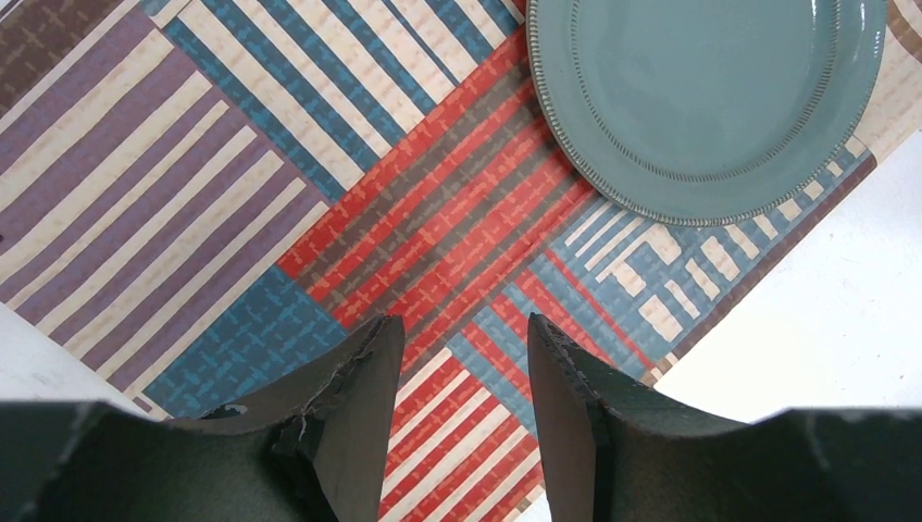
To be level with the teal plate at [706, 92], the gripper must still advance 18.1 centimeters.
Lining my fingers up with the teal plate takes a sideways move of 14.0 centimeters to the right.
